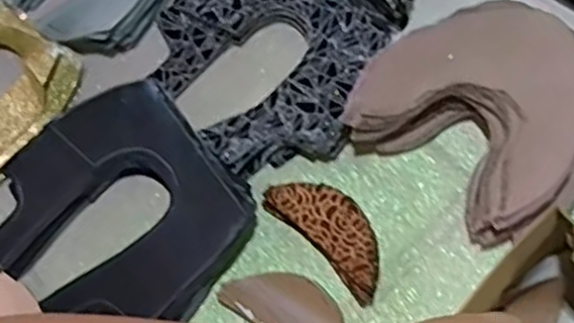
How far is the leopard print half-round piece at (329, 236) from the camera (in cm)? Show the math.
Opposite edges: (267, 188), (374, 296)
True size ≈ 12.3 cm
Size in pixels = √((374 − 267)² + (296 − 188)²) = 152 px
Focal length ≈ 720 px
Distance from the camera = focal length × true size ÷ size in pixels = 720 × 12.3 ÷ 152 = 58.3 cm
